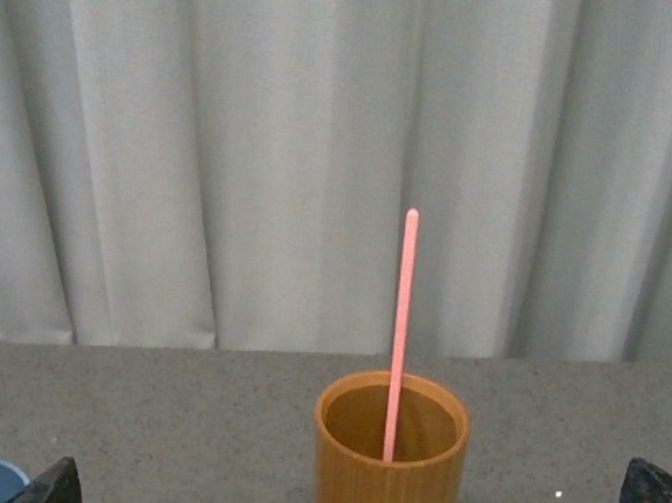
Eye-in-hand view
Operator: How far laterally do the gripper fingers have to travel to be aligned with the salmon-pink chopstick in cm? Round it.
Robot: right 6
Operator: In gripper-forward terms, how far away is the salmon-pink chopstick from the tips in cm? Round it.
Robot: 24
